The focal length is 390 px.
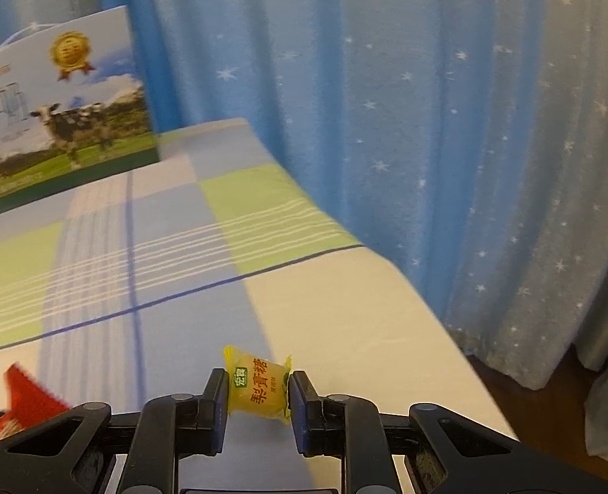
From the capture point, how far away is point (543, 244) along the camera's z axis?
0.808 m

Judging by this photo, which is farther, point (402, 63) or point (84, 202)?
point (402, 63)

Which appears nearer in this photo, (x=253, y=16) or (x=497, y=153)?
(x=253, y=16)

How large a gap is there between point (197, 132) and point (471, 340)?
928mm

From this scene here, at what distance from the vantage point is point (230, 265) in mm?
283

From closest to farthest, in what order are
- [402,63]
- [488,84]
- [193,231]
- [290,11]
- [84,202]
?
[193,231], [84,202], [290,11], [402,63], [488,84]

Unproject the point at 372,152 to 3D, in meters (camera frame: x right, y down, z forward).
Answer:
(0.124, -0.168, 0.692)

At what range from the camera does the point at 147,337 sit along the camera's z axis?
9.04 inches

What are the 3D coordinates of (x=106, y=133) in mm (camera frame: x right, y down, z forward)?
(-229, -140, 422)

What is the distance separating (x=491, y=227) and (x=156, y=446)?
932 mm

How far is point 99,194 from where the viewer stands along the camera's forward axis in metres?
0.407

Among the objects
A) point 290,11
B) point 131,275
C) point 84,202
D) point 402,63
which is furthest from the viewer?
point 402,63

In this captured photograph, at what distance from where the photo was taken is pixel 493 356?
3.415 feet

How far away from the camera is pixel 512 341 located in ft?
3.215

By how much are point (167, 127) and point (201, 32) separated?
6.75 inches

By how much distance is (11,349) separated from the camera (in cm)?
22.0

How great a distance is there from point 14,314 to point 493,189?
87.4 centimetres

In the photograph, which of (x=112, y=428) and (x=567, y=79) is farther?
(x=567, y=79)

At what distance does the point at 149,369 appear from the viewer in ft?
0.686

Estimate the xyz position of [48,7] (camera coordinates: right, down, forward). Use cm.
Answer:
(-36.5, -37.7, 43.3)

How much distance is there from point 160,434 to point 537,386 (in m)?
1.221

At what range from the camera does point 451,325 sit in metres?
1.069

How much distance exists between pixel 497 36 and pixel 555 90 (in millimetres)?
160
